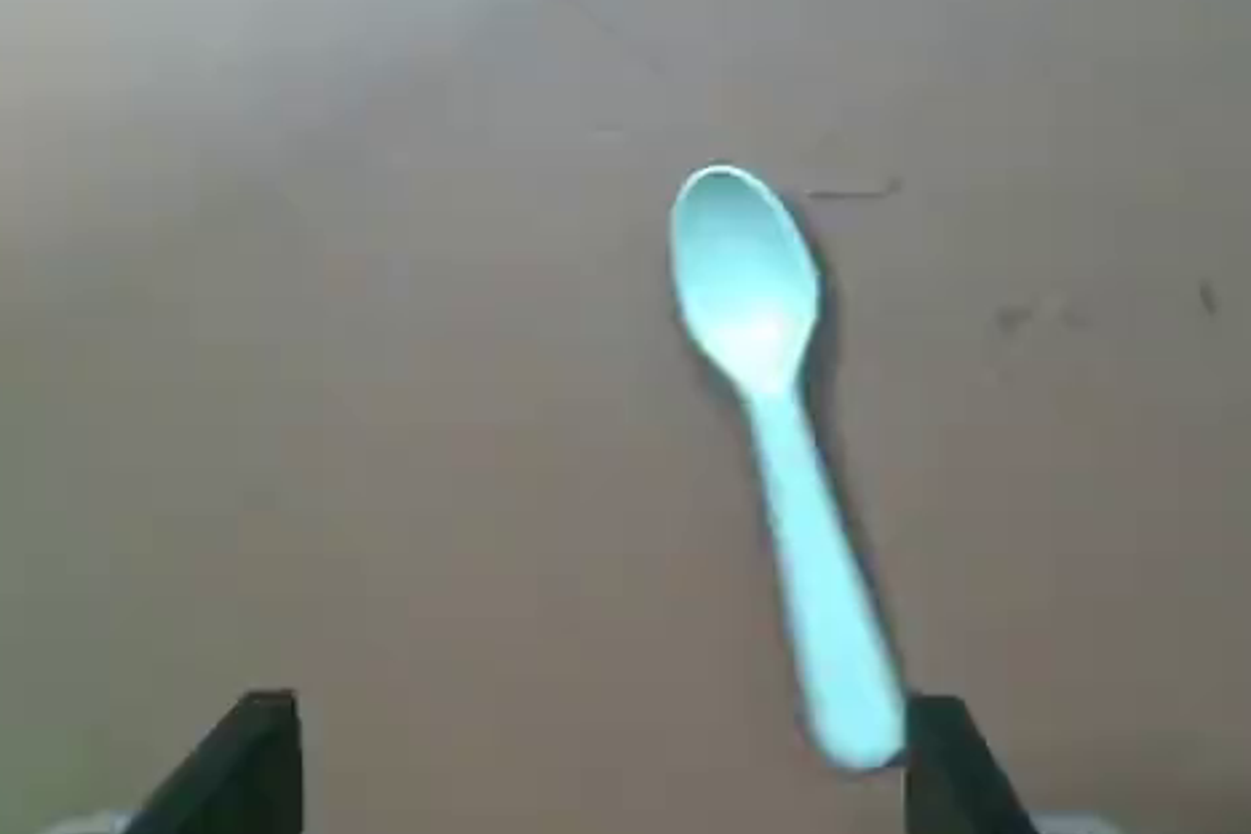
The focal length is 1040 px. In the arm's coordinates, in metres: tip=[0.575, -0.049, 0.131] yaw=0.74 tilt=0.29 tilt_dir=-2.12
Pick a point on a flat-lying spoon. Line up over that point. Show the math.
Flat-lying spoon: pixel (779, 450)
Going straight down, the gripper lands at: (771, 460)
Gap right in the image ≈ 0.002 m
Gap up in the image ≈ 0.004 m
Image right, in the arm's axes = (cos(yaw), sin(yaw)) = (cos(0.74), sin(0.74)) = (0.738, 0.674)
Image up, in the arm's axes = (-sin(yaw), cos(yaw)) = (-0.674, 0.738)
Move = gap right * image right + gap up * image up = 0.002 * (0.738, 0.674) + 0.004 * (-0.674, 0.738) = (-0.001, 0.004) m
Goal = tip + move = (0.575, -0.049) + (-0.001, 0.004) = (0.574, -0.045) m
Length of the move = sqrt((-0.001)^2 + 0.004^2) = 0.004 m
Lined up before moving (within 0.02 m)? 0.004 < 0.02, so yes
